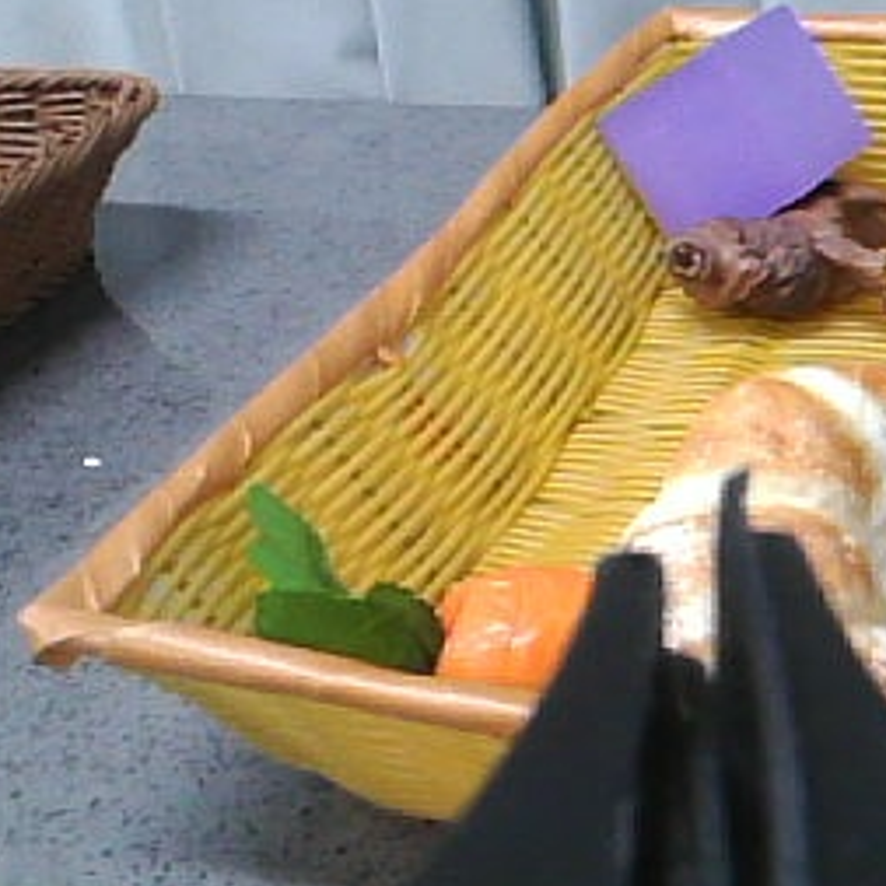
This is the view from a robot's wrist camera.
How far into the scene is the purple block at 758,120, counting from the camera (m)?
0.574 m

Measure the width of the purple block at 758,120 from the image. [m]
0.077 m

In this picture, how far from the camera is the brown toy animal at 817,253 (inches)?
21.7 in

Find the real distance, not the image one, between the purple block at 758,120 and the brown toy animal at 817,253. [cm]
5.3 cm

